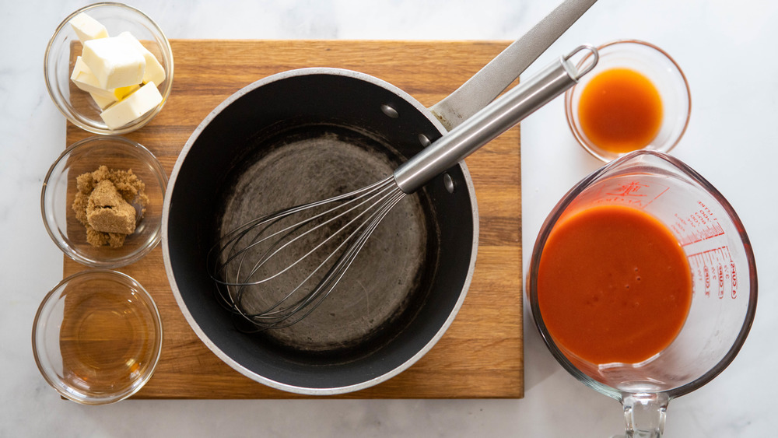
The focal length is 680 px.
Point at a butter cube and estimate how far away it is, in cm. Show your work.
Position in the image: (113, 62)
Endpoints: (84, 47), (142, 75)
Apparent size = √((142 - 84)² + (75 - 47)²) = 64 px
Real size ≈ 3.5 cm
Depth = focal length × real size / apparent size = 680 × 3.5 / 64 = 37.2 cm
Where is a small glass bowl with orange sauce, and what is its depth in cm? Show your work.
Position in the image: (629, 100)
Endpoints: (572, 130), (683, 74)
Apparent size = √((683 - 572)² + (130 - 74)²) = 124 px
Real size ≈ 7.5 cm
Depth = focal length × real size / apparent size = 680 × 7.5 / 124 = 41.1 cm
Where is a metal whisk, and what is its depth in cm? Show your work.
Position in the image: (352, 216)
Endpoints: (224, 303), (594, 51)
Apparent size = √((594 - 224)² + (303 - 51)²) = 448 px
Real size ≈ 26.6 cm
Depth = focal length × real size / apparent size = 680 × 26.6 / 448 = 40.4 cm
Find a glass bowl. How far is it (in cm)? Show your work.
Position in the image: (96, 337)
Endpoints: (84, 404), (110, 271)
Apparent size = √((110 - 84)² + (404 - 271)²) = 136 px
Real size ≈ 7.9 cm
Depth = focal length × real size / apparent size = 680 × 7.9 / 136 = 39.5 cm
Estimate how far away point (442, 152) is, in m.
0.321
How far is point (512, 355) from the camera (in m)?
0.393
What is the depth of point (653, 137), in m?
0.413
